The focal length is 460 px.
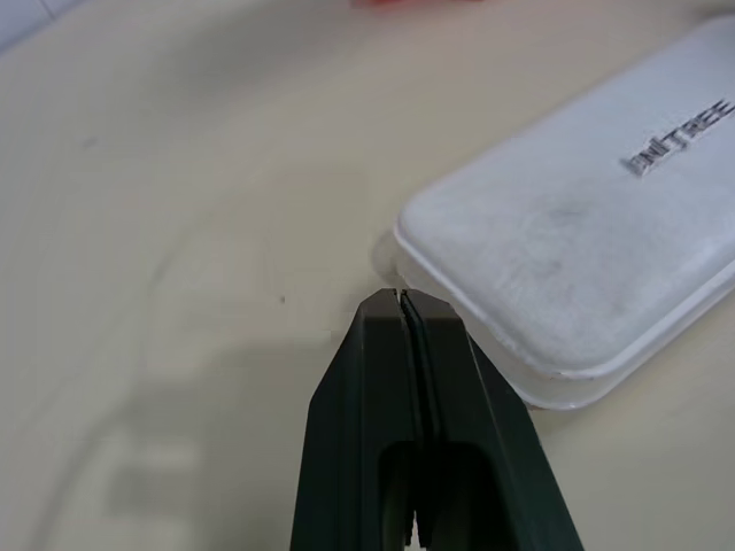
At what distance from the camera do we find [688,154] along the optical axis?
0.439 feet

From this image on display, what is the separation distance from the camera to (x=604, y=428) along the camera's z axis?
0.126 meters

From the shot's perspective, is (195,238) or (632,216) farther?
(195,238)

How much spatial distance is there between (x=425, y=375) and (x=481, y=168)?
97 millimetres

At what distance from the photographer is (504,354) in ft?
0.364

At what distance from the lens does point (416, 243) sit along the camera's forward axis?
13.1cm

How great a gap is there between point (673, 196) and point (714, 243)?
0.018m

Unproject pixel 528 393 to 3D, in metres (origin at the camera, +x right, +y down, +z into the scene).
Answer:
(0.040, 0.029, 0.112)

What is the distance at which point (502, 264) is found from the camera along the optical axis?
119mm

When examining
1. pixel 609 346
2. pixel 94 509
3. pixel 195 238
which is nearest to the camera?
pixel 609 346

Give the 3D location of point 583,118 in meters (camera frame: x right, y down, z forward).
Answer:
(0.073, -0.054, 0.151)

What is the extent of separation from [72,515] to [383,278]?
0.129 m

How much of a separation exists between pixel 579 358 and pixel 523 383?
15mm

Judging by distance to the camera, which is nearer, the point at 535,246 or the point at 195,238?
the point at 535,246

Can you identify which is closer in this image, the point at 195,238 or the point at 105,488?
the point at 105,488

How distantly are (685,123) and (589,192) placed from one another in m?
0.046

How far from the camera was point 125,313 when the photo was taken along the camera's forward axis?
0.607 feet

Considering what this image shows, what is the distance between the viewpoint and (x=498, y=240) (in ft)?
0.408

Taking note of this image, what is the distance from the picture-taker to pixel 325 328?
16.1cm

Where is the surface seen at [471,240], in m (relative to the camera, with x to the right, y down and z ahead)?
(0.029, -0.010, 0.126)

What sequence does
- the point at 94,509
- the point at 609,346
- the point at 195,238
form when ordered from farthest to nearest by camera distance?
the point at 195,238, the point at 94,509, the point at 609,346

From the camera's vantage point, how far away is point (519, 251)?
4.75 inches
